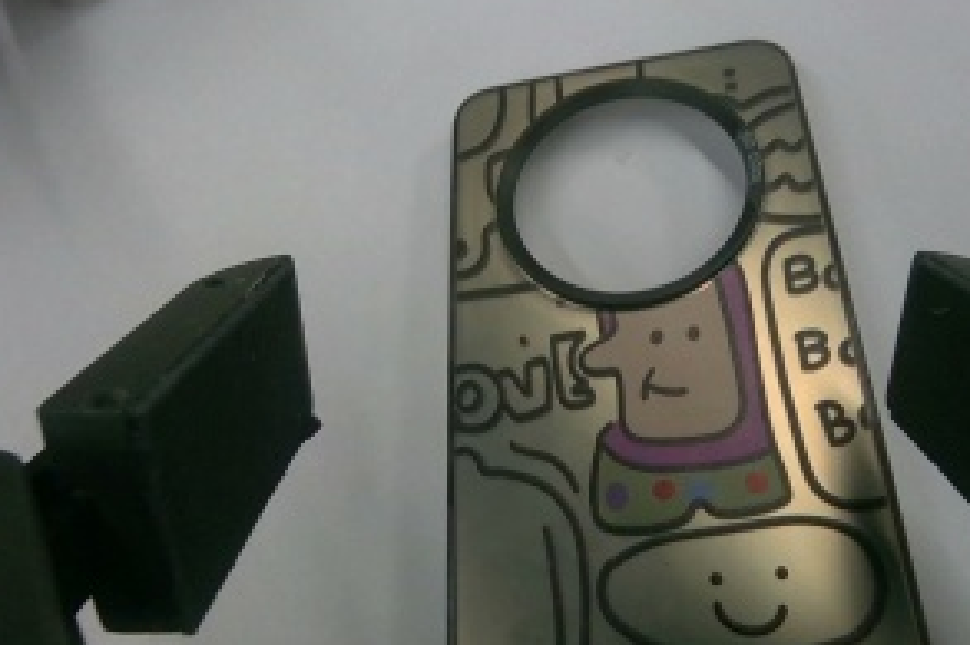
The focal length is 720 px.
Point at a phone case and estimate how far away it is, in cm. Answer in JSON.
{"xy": [683, 573], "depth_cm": 12.0}
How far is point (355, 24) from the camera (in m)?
0.205
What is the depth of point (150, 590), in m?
0.063
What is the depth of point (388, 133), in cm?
18.5
